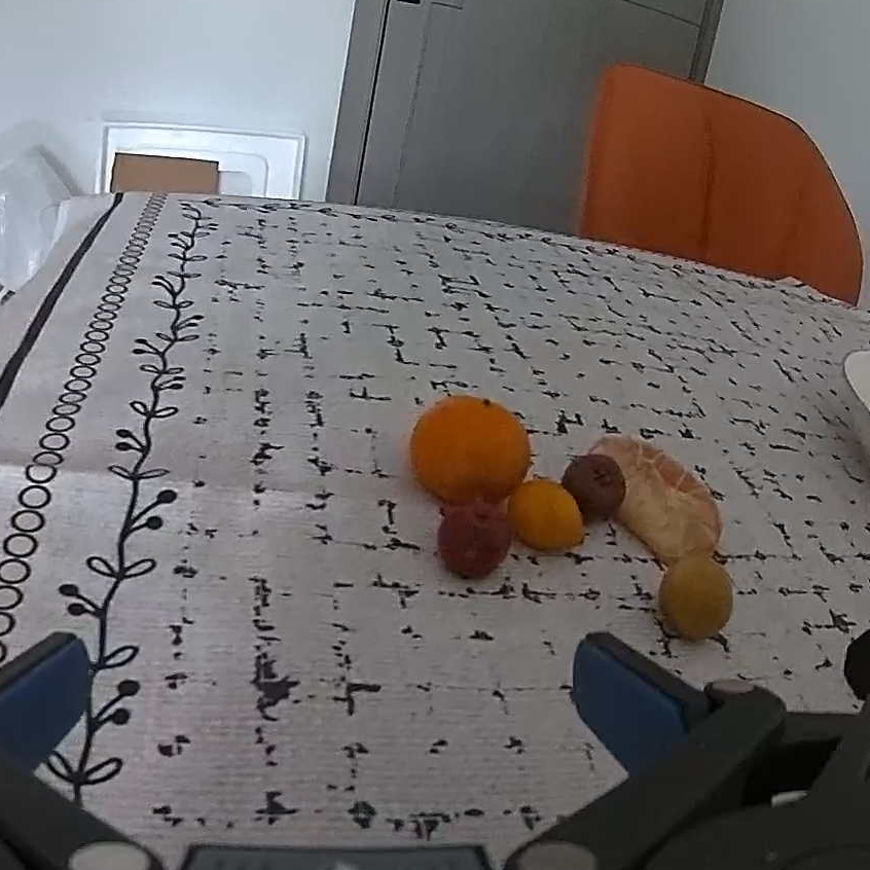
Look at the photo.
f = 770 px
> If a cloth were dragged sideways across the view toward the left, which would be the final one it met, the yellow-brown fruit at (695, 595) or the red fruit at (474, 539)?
The red fruit.
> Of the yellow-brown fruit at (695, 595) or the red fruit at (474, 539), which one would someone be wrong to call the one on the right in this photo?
The red fruit.
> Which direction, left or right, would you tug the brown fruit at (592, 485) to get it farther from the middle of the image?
Right.
